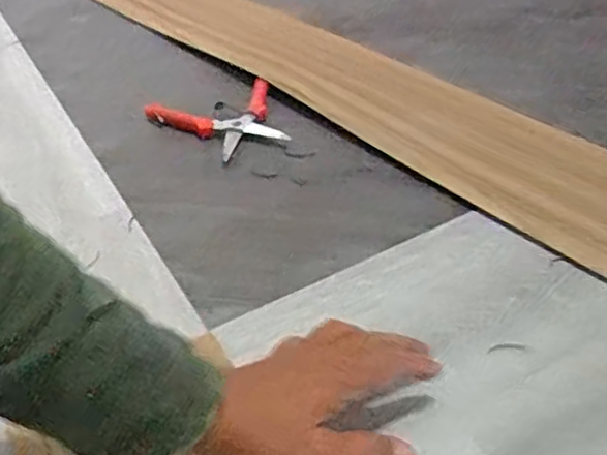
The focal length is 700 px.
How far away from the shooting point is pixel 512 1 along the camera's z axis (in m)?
0.87

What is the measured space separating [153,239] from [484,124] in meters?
0.33

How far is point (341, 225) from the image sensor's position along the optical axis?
24.33 inches

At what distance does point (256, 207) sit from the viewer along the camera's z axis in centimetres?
63.6

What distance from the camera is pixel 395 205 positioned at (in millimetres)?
624

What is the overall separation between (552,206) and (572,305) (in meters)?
0.10

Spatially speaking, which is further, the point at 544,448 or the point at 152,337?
the point at 544,448

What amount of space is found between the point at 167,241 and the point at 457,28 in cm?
51.8

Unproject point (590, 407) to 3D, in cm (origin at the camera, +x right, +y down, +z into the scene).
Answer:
(17.7, 11.2, 45.3)

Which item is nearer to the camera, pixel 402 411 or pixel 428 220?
pixel 402 411

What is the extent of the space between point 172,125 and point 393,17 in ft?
1.28

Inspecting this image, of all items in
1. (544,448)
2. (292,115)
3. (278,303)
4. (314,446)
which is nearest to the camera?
(314,446)

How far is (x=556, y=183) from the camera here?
60.6cm

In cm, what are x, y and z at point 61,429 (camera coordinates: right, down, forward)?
(-11.9, 9.9, 33.6)

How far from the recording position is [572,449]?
1.413 ft

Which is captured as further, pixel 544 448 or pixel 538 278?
pixel 538 278

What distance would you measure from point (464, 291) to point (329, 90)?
0.31 meters

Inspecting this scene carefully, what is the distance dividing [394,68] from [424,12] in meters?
0.20

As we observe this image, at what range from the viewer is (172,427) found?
34.8 cm

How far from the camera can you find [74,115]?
0.77 meters

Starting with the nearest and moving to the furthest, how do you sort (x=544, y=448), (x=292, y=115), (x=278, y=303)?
(x=544, y=448) → (x=278, y=303) → (x=292, y=115)

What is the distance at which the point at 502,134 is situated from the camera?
66.3 centimetres

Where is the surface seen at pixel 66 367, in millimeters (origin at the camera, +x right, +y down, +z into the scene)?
(-111, 66, 322)
